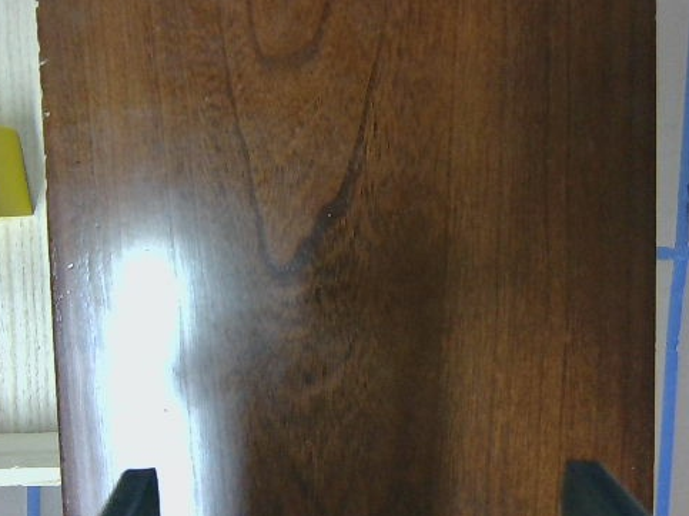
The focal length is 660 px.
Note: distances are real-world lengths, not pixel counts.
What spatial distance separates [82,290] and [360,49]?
15.7 cm

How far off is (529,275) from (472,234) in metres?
0.030

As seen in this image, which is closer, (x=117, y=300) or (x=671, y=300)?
(x=117, y=300)

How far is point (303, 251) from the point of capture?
28.3cm

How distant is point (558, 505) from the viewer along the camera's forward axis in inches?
11.76

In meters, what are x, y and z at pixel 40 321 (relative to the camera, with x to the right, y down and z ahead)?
(-0.173, 0.036, 0.368)

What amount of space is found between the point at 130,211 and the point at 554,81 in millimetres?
187

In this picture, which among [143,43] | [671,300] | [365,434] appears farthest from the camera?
[671,300]

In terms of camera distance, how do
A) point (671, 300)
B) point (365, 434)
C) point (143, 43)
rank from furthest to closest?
point (671, 300), point (365, 434), point (143, 43)

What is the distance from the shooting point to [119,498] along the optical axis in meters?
0.129

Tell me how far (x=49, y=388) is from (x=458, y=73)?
280mm

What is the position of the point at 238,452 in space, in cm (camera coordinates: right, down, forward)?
(-4.6, 8.5, 29.0)

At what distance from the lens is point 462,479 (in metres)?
0.296

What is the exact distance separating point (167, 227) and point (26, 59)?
0.159 metres

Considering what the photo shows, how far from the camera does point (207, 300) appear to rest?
0.283 meters

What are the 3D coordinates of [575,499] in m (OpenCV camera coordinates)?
(0.048, 0.050, 0.142)

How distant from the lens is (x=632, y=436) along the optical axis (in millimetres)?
297

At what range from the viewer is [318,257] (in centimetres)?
28.4

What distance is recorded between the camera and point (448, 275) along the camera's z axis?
11.30 inches

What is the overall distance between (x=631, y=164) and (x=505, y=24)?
0.079 metres

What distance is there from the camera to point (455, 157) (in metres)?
0.282
